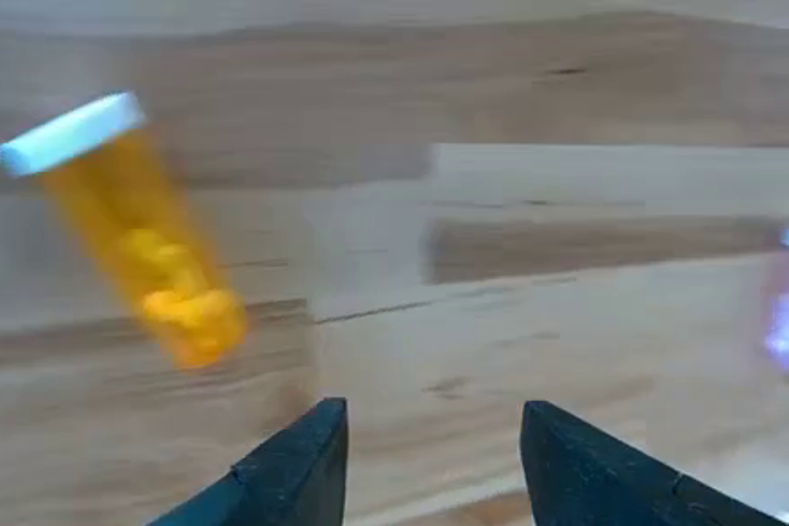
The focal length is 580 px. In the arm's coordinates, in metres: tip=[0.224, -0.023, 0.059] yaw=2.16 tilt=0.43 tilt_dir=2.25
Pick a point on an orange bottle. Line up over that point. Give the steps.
Orange bottle: pixel (131, 226)
Going straight down, the gripper lands at: (315, 316)
Error right in the image ≈ -0.048 m
Error up in the image ≈ 0.032 m
Image right, in the arm's axes = (cos(yaw), sin(yaw)) = (cos(2.16), sin(2.16)) = (-0.556, 0.831)
Image up, in the arm's axes = (-sin(yaw), cos(yaw)) = (-0.831, -0.556)
Move = error right × image right + error up × image up = -0.048 × (-0.556, 0.831) + 0.032 × (-0.831, -0.556) = (0.000, -0.058) m
Target = tip + move = (0.224, -0.023) + (0.000, -0.058) = (0.224, -0.081) m
Distance to move = √(0.000² + (-0.058)²) = 0.058 m
Already lined up (within 0.02 m)? 0.058 ≥ 0.02, so no
